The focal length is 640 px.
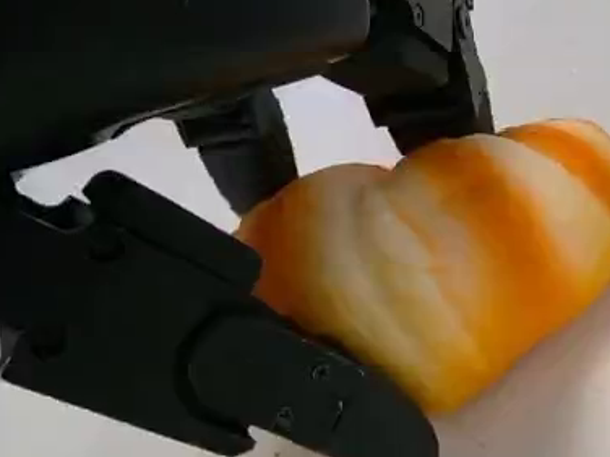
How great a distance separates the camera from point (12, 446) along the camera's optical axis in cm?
24.2

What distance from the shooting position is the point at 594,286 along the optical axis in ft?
0.436

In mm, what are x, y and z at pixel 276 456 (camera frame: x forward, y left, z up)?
(164, 7, -57)

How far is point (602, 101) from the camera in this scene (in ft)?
0.643

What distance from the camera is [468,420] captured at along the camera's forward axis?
0.455 ft

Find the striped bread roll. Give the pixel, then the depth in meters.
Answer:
(443,258), 0.123 meters

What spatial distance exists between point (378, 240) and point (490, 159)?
0.100ft

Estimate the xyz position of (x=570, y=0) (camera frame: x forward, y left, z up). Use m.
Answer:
(0.260, -0.113, 0.098)

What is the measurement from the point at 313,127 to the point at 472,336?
7.91 inches

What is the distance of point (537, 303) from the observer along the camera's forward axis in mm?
128

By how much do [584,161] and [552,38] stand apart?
0.127 metres

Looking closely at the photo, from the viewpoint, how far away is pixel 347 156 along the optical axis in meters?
0.267

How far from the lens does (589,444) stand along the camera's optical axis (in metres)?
0.119

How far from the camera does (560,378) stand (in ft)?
0.436
